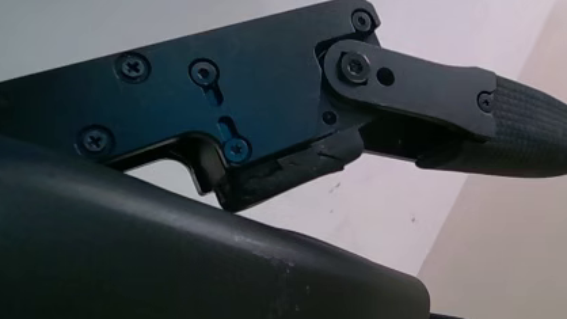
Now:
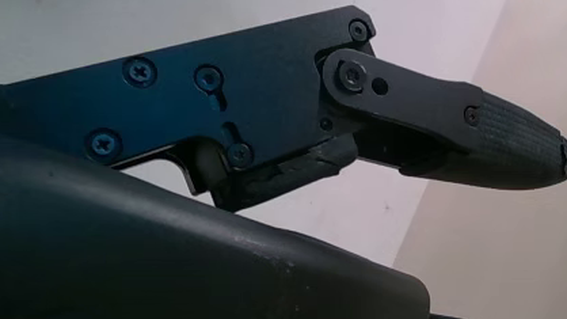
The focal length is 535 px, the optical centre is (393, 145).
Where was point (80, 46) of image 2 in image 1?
[74, 17]
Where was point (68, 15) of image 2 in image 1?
out of view
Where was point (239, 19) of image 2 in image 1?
out of view
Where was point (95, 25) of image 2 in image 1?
out of view
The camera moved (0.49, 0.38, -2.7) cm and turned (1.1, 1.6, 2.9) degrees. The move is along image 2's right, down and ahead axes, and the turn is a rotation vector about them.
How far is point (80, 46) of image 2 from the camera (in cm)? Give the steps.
Match in image 1: (74, 17)
Lens distortion: small
Corrected for the turn = (74, 17) rotated by (-1.1, -1.6, -2.9) degrees = (49, 43)
Disparity in x = 49 − 80 = -31 px
Pixels from centre = 49 − 393 = -344 px
Depth = (focal length × move right − pixels from centre × move ahead) / disparity = (535 × 0.49 − (-344) × (-2.7)) / (-31) = (262.15 − 928.8) / (-31) = -666.65 / (-31) = 21.5 cm
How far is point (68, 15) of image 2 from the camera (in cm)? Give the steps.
Match in image 1: out of view, so can't triangulate
Depth by eye ≈ 20.8 cm
